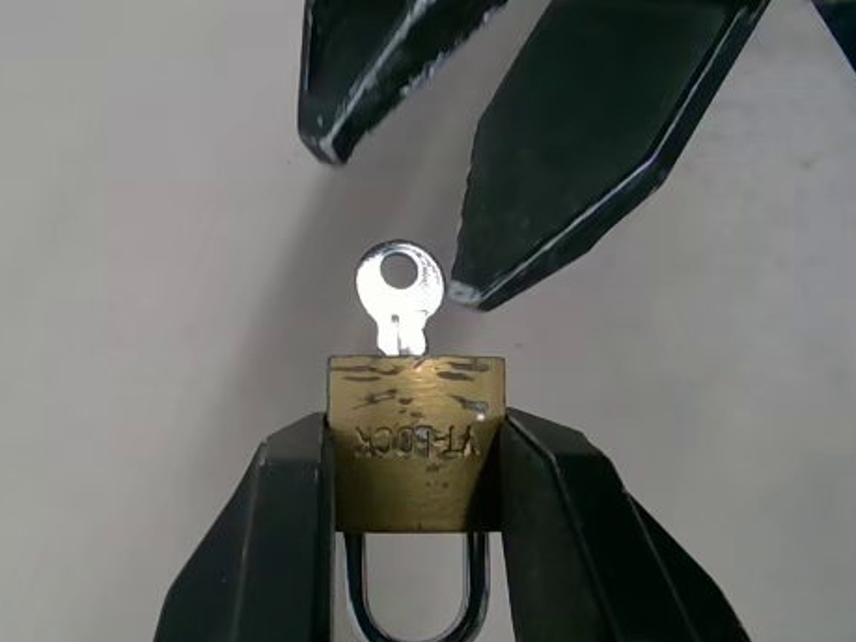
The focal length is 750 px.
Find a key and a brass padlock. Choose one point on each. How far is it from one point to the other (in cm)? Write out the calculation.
Key: at (398, 301), depth ≈ 10.2 cm
Brass padlock: at (416, 443), depth ≈ 9.3 cm
Difference in the image plane ≈ 1.9 cm
Depth difference = 10.2 − 9.3 = 0.9 cm
Total distance = √(difference in the image plane² + depth difference²) = √(1.9² + 0.9²) = 2.1 cm
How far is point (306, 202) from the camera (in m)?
0.20
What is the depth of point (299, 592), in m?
0.06
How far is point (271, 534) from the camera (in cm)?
7.0
